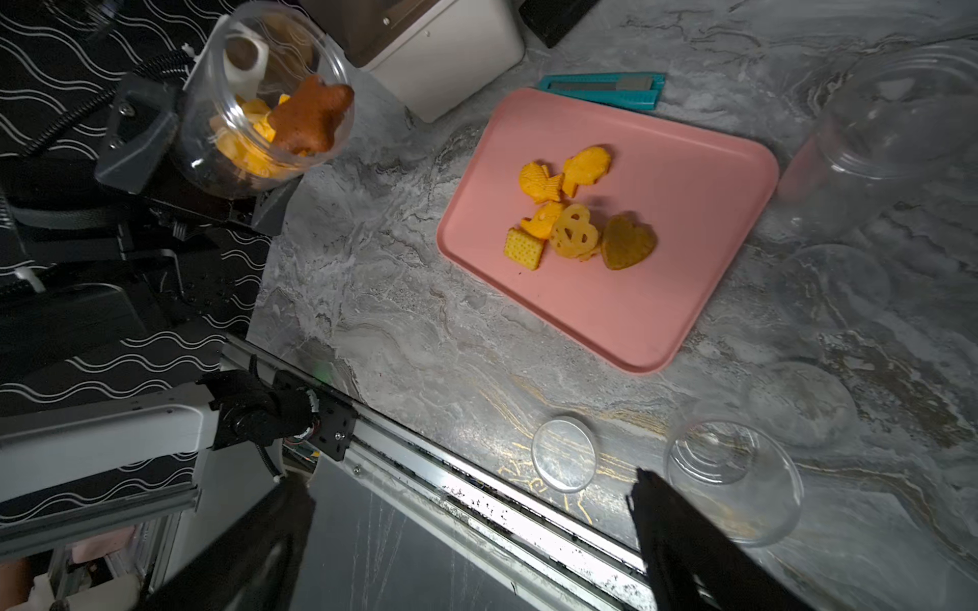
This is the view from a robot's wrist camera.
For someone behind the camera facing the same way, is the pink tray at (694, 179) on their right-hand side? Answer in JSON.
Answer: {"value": "yes"}
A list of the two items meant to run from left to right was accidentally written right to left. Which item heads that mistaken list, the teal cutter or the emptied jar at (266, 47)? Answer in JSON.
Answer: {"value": "the teal cutter"}
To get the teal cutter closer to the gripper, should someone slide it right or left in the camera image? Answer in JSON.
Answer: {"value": "left"}
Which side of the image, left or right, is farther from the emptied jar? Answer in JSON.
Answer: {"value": "right"}
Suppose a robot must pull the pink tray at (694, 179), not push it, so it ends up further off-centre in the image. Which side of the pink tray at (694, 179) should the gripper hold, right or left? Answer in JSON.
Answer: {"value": "right"}
